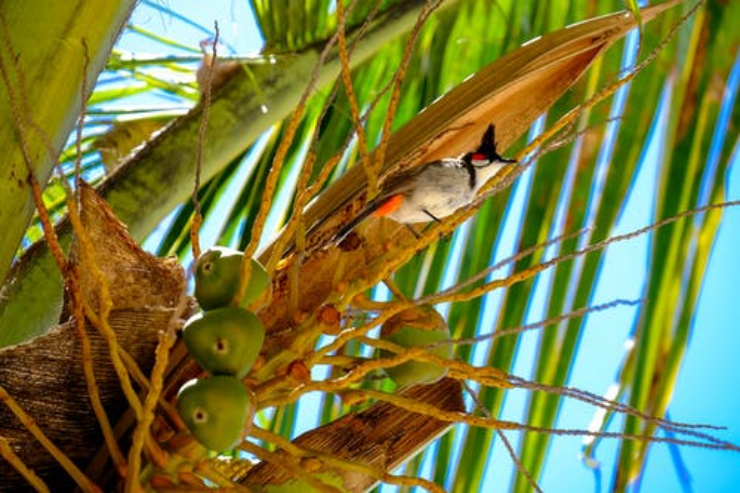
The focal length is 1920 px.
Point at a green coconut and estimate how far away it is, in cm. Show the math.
Pixel: (224, 339)
Endpoints: (182, 336), (261, 344)
Span in the image = sqrt((261 - 182)^2 + (344 - 336)^2) = 79 px
Actual span ≈ 6.3 cm
Depth = focal length * actual span / span in the image = 1920 * 6.3 / 79 = 153.1 cm
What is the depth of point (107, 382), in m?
1.69
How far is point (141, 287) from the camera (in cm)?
176.4
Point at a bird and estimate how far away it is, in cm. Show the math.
Pixel: (432, 187)
Endpoints: (333, 237), (512, 159)
Span in the image = sqrt((512 - 333)^2 + (237 - 159)^2) = 195 px
Actual span ≈ 22.1 cm
Depth = focal length * actual span / span in the image = 1920 * 22.1 / 195 = 217.6 cm
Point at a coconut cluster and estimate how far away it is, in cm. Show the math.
Pixel: (222, 347)
Endpoints: (212, 449), (231, 249)
Span in the image = sqrt((231 - 212)^2 + (449 - 249)^2) = 201 px
Actual span ≈ 15.9 cm
Depth = focal length * actual span / span in the image = 1920 * 15.9 / 201 = 151.9 cm
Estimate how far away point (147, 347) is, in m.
1.70
